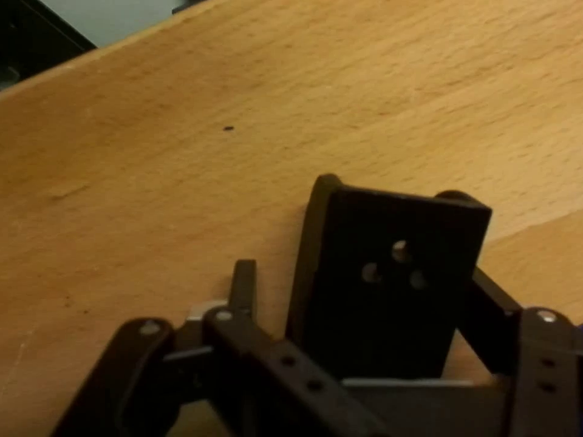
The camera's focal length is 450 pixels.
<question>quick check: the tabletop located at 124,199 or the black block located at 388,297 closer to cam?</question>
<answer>The black block</answer>
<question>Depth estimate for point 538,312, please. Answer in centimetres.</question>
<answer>12.4 cm</answer>
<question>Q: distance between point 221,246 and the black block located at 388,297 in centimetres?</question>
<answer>6.8 cm</answer>
